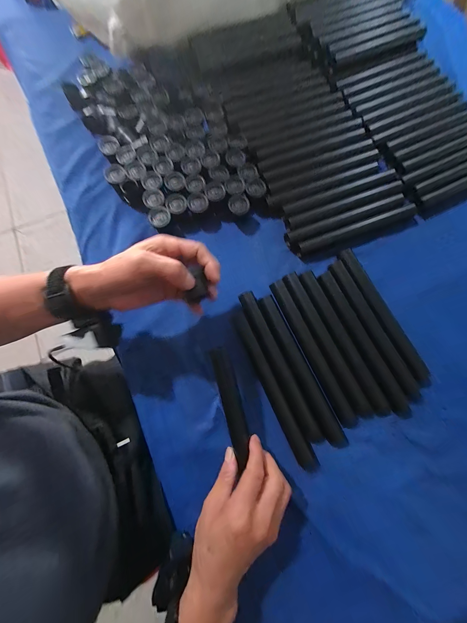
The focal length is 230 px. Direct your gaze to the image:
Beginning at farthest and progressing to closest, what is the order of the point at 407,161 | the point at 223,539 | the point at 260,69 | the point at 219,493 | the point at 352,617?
the point at 260,69, the point at 407,161, the point at 352,617, the point at 219,493, the point at 223,539

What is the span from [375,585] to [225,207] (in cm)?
57.9

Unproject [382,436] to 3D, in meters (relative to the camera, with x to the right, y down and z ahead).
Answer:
(0.212, 0.178, 0.325)

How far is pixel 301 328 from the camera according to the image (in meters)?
0.371

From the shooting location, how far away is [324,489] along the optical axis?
30.8 centimetres

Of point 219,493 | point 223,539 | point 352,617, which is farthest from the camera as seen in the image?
point 352,617

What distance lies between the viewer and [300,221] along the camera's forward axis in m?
0.394

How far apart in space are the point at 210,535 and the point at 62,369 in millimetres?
350

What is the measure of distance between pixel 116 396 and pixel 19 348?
0.709 feet

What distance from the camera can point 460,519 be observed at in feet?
0.981

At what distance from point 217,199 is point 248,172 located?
7.6 cm

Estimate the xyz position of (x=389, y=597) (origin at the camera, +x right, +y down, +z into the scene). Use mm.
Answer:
(199, 364, 290)

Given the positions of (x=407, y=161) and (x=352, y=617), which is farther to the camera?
(x=407, y=161)

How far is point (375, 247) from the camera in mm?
403

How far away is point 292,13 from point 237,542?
0.928 meters

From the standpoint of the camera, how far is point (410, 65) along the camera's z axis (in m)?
0.492

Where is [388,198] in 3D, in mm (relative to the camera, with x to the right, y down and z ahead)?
(276, -202, 407)

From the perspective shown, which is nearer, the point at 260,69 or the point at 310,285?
the point at 310,285

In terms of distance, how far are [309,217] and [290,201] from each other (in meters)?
0.044

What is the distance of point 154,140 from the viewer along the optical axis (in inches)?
16.39

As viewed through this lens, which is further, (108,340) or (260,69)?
(260,69)

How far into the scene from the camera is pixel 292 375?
35.6cm

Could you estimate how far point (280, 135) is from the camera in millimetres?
445
